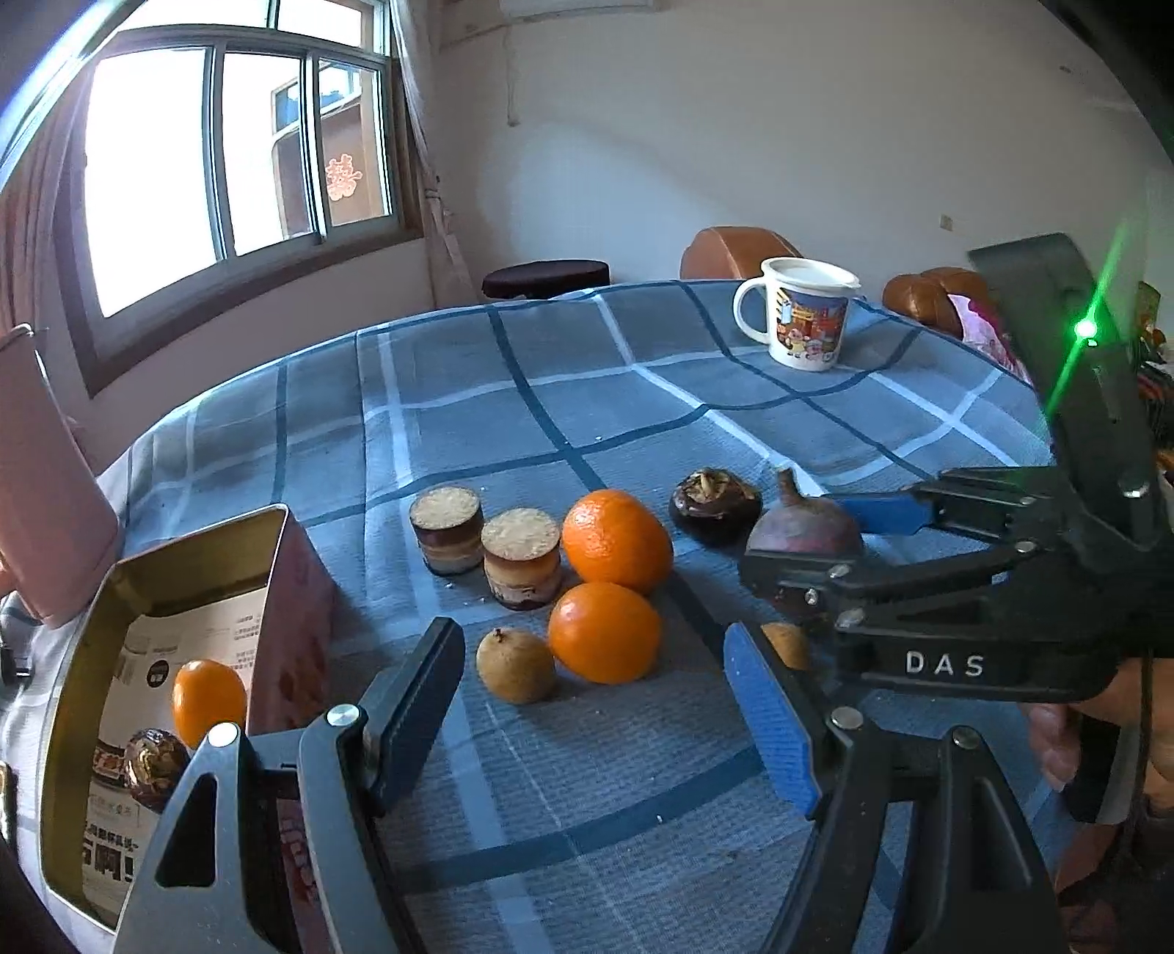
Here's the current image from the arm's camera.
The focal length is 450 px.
Query: If they were matching objects, which would take up fewer pixels in this wrist-camera shot, the printed white mug or the small brown round fruit near x=515, y=664?
Result: The printed white mug
Query: When painting this scene from back to front, would the printed white mug be painted before the smaller orange fruit near x=605, y=630?
Result: Yes
Query: Should I advise someone starting from the small brown round fruit near x=515, y=664 to search to the left in the image for the printed white mug?
Result: No
Query: If the camera were centred on the small brown round fruit near x=515, y=664 and should pan to centre the printed white mug, which pan direction would be an error, right or left?
Result: Left
Query: If you crop this photo a little at a time from the bottom edge, which of the small brown round fruit near x=515, y=664 or the printed white mug gets cut off first?
Result: The small brown round fruit
Query: Which has less clearance from the photo's top edge, the printed white mug or the small brown round fruit near x=515, y=664?
Result: The printed white mug
